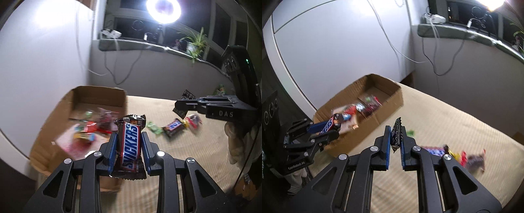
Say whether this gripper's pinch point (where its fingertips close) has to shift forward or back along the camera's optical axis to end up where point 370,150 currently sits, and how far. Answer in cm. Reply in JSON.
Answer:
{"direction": "back", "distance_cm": 5.4}

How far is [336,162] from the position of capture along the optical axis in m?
0.057

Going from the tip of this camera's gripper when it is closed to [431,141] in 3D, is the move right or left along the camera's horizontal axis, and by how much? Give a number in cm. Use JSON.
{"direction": "right", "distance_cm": 8.6}

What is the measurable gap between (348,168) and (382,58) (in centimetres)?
45.7

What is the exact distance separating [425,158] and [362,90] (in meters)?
0.338

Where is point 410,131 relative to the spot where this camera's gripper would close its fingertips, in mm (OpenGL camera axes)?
(41, -30, -108)

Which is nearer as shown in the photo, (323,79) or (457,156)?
(457,156)

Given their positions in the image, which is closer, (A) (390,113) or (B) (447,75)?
(A) (390,113)

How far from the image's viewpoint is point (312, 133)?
0.137 metres

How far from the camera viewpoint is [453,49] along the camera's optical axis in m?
0.394

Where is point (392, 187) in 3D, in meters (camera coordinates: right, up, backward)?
(-0.002, -0.171, -0.153)

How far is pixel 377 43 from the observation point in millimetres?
376

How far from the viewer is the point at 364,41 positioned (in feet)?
1.078

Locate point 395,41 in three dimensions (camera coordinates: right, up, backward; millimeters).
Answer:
(10, 316, -442)

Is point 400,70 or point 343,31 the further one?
point 400,70

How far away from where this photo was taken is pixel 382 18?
319mm

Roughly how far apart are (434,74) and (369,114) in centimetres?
49.8

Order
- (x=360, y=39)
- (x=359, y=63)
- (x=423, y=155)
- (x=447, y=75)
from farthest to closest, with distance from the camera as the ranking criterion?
(x=447, y=75) → (x=359, y=63) → (x=360, y=39) → (x=423, y=155)

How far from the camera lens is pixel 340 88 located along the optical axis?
0.340 meters

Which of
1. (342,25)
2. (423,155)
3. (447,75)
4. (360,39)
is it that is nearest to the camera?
(423,155)

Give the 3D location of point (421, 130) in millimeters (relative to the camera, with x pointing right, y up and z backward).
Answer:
(68, -65, -234)

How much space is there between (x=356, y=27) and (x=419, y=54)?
417mm

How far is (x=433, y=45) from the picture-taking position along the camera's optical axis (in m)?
0.455

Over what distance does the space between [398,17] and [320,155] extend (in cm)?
66.5

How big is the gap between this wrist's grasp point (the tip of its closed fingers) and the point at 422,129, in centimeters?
13.0

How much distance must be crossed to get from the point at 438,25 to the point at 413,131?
511mm

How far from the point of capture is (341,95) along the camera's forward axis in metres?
0.310
